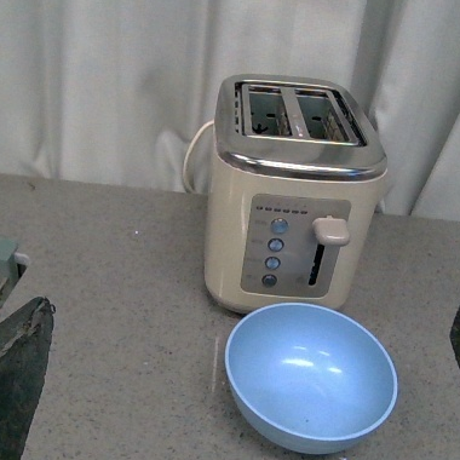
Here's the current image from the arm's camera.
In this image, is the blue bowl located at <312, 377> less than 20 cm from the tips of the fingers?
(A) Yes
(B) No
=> (B) No
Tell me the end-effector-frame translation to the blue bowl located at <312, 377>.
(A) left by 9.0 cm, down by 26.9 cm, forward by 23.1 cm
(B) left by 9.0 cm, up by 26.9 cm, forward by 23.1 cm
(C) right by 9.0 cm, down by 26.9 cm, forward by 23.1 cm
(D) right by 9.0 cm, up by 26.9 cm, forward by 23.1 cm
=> (C) right by 9.0 cm, down by 26.9 cm, forward by 23.1 cm
